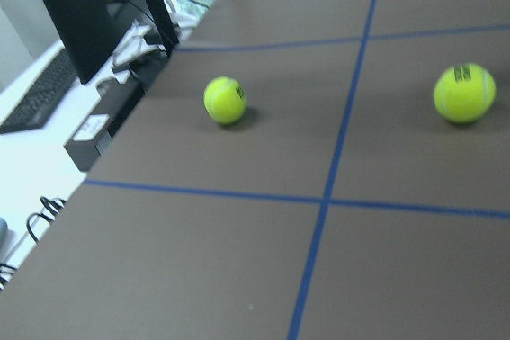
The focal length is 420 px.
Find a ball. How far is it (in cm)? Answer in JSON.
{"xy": [465, 90], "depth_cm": 51.2}
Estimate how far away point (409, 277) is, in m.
0.424
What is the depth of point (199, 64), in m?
0.860
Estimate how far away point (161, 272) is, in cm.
51.3
